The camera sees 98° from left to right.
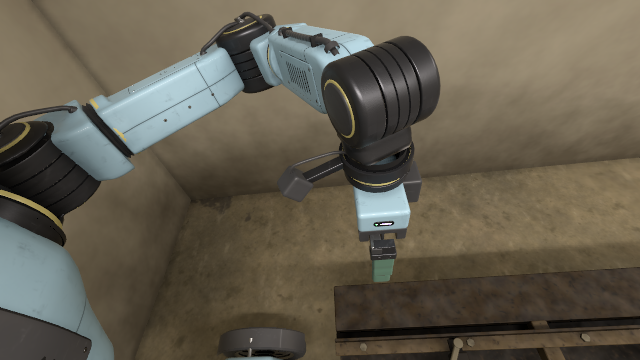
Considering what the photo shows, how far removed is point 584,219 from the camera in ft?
4.971

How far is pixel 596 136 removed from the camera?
5.220 ft

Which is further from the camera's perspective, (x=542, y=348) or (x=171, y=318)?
(x=171, y=318)

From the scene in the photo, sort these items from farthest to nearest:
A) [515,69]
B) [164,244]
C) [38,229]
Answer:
[164,244] > [515,69] > [38,229]

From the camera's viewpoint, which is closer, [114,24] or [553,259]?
[114,24]

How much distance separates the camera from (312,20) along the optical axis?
111.0cm

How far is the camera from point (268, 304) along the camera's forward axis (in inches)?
56.78

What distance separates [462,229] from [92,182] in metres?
1.652

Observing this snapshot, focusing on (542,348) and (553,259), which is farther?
(553,259)

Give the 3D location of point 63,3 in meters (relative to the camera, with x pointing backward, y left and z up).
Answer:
(-1.053, 0.964, 0.664)

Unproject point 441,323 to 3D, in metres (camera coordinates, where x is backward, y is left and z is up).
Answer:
(-0.633, -0.275, -0.324)

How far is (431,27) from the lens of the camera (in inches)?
44.74

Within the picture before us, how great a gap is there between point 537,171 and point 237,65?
6.583 feet

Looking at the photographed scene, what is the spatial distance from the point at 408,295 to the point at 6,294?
0.680 metres

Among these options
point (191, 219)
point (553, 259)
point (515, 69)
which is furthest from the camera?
point (191, 219)

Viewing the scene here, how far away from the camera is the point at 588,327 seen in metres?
0.560

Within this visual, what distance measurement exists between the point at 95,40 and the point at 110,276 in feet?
3.343

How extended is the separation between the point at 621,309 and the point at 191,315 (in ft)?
5.341

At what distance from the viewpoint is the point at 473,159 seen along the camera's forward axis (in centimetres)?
171.7

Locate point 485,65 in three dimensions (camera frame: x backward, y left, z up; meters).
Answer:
(-1.262, -0.746, 0.516)

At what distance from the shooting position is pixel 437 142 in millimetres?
1608

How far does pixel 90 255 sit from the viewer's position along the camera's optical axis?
1181 millimetres

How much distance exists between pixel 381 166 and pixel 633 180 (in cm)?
224.8
